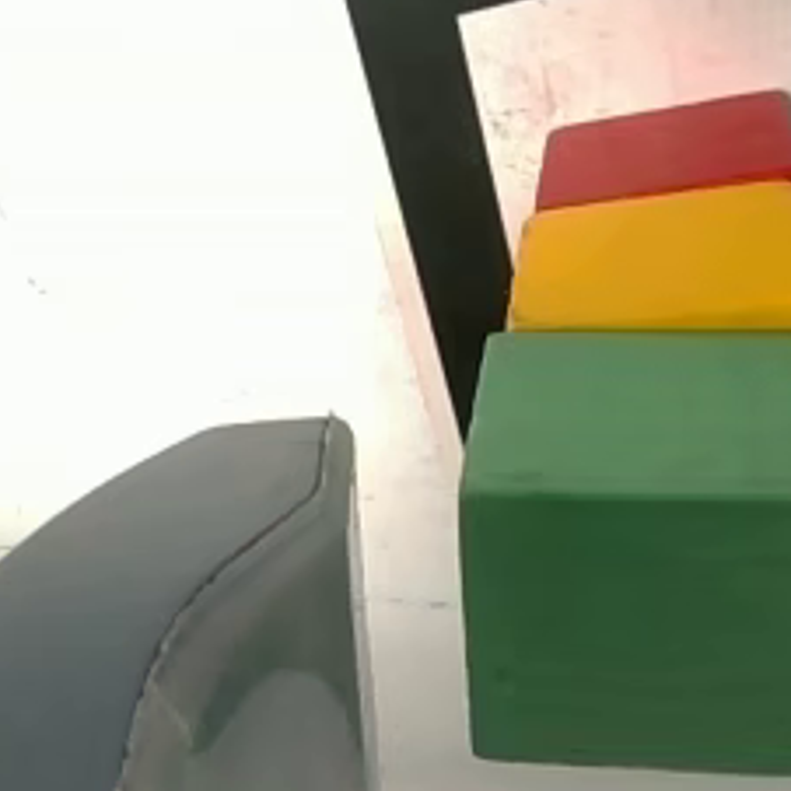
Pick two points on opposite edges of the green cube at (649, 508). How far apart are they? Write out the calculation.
Actual size ≈ 5.2 cm
Edge pixels: (649, 334), (649, 764)
Size in the image = 764 - 334 = 430 px
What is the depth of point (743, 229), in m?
0.190
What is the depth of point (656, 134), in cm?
22.8
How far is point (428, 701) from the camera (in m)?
0.326
